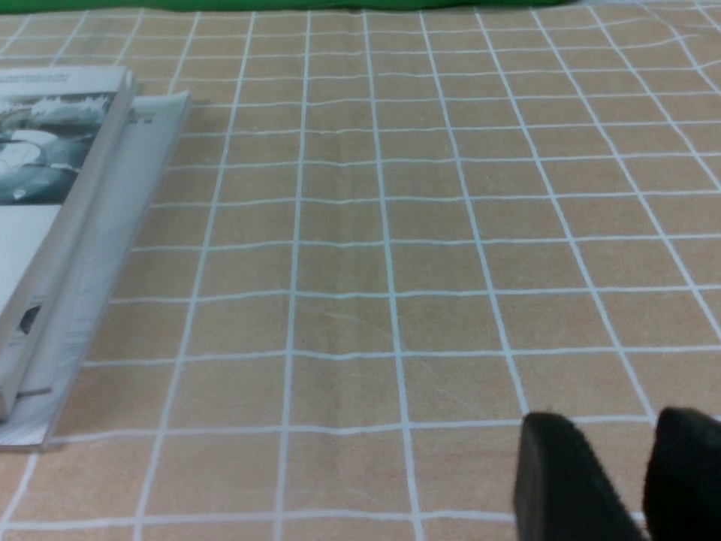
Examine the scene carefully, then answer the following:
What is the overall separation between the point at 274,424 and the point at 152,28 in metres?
0.462

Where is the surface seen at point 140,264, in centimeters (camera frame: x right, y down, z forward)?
(-11.5, -0.3, 35.5)

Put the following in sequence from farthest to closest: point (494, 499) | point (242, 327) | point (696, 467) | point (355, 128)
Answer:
point (355, 128) > point (242, 327) > point (494, 499) > point (696, 467)

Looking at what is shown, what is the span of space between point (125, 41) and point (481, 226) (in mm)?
383

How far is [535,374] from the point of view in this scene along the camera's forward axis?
0.296 m

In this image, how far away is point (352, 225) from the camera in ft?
1.254

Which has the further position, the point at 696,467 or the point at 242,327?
the point at 242,327

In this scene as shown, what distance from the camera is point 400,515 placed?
0.243 metres

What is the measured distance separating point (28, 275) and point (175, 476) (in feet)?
0.355

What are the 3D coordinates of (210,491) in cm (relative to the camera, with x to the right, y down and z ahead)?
(-5.5, 8.2, 25.1)

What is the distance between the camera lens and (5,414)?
267 mm

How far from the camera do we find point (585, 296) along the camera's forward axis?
1.099ft

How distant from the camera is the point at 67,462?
262 millimetres

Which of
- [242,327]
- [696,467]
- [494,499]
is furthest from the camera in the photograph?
[242,327]

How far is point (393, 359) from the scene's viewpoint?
30.3cm

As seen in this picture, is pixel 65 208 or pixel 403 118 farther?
pixel 403 118

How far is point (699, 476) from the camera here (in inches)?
3.47

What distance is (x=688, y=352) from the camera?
0.304 m

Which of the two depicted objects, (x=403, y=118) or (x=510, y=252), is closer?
(x=510, y=252)

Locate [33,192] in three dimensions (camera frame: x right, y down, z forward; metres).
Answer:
(-0.159, -0.038, 0.335)

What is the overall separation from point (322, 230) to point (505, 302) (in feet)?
0.360

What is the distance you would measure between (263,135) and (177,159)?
6.0 cm

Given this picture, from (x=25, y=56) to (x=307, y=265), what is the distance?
0.371 metres
